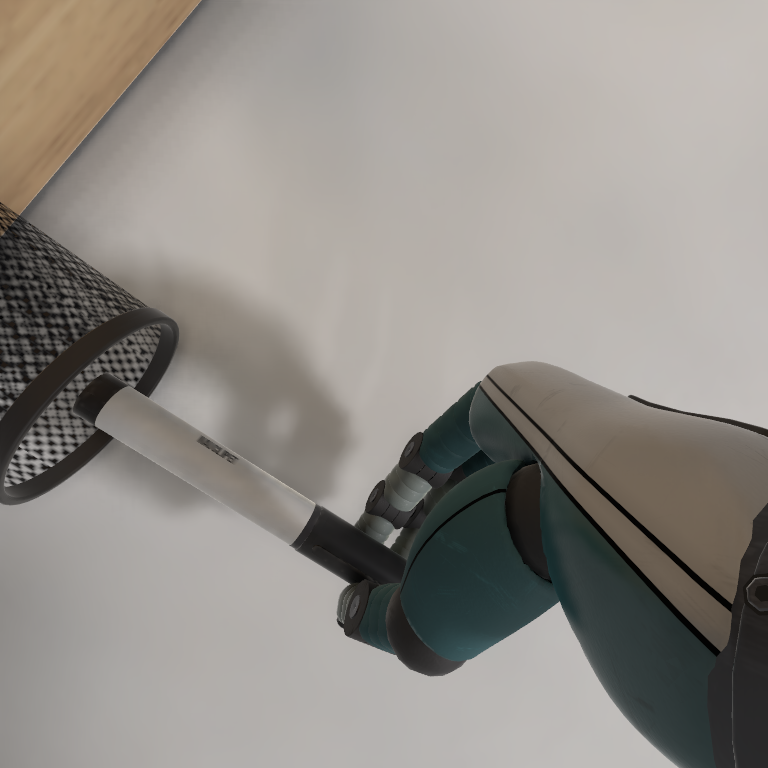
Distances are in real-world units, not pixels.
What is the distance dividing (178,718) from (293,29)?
0.350m

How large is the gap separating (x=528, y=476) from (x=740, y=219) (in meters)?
0.286

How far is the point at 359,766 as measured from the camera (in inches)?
9.29

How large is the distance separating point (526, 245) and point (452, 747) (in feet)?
0.902

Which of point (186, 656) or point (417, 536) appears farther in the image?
point (186, 656)

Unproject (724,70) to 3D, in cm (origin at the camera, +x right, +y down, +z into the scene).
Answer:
(20.3, -18.7, 27.0)

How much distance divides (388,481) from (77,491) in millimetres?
154

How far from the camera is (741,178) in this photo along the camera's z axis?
0.272m

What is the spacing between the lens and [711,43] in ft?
0.883

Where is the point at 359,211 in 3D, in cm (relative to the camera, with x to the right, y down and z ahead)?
(-1.3, -9.0, 23.7)

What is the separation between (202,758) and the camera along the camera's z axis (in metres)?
0.224

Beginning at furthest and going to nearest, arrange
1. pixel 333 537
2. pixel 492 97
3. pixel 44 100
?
1. pixel 492 97
2. pixel 44 100
3. pixel 333 537

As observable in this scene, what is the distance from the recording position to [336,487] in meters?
0.235

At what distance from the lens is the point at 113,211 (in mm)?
219

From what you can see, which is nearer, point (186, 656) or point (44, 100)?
point (44, 100)

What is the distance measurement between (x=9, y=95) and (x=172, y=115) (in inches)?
2.71

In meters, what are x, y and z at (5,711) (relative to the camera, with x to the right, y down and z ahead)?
(-0.176, 0.152, 0.211)

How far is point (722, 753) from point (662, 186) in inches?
11.59

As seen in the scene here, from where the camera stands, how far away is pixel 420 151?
242mm

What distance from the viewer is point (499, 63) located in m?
0.249

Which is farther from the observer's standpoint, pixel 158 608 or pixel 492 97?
pixel 492 97

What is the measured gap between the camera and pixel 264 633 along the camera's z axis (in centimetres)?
22.9

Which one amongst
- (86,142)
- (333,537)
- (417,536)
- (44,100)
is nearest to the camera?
(417,536)
